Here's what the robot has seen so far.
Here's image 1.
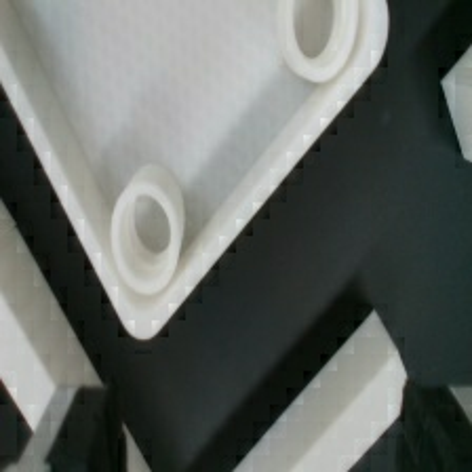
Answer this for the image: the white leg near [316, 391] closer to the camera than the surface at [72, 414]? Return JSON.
{"value": false}
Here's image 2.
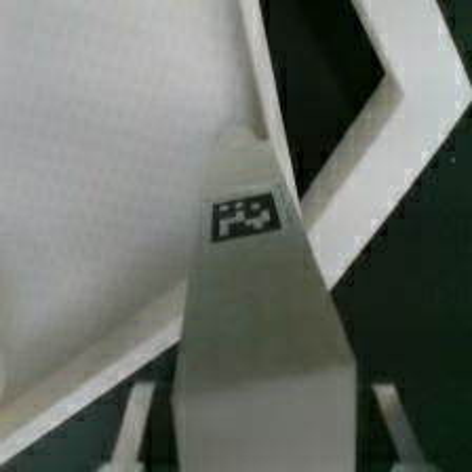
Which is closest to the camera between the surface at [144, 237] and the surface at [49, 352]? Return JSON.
{"value": "surface at [144, 237]"}
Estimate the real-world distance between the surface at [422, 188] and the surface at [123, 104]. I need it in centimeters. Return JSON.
{"value_cm": 15.1}
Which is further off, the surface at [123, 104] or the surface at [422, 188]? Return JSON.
{"value": "surface at [422, 188]"}
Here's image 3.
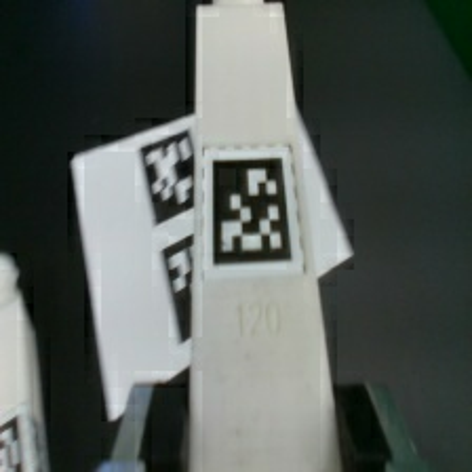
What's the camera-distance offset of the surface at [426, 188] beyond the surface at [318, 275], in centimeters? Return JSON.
{"value_cm": 5.7}
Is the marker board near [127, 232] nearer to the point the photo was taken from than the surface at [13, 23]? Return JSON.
{"value": true}
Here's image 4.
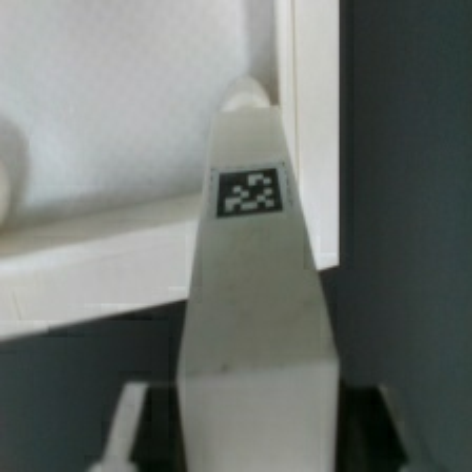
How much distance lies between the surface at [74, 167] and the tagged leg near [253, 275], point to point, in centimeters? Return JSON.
{"value_cm": 17.1}
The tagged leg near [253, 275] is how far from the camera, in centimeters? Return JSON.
{"value_cm": 7.5}
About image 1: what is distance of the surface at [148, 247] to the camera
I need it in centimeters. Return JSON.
{"value_cm": 19.3}
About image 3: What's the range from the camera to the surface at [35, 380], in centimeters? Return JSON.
{"value_cm": 21.5}
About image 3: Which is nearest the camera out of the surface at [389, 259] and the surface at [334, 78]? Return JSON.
{"value": "surface at [389, 259]"}
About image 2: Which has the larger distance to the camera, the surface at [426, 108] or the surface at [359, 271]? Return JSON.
{"value": "surface at [359, 271]"}
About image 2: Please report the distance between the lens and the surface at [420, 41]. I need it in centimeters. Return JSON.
{"value_cm": 13.5}
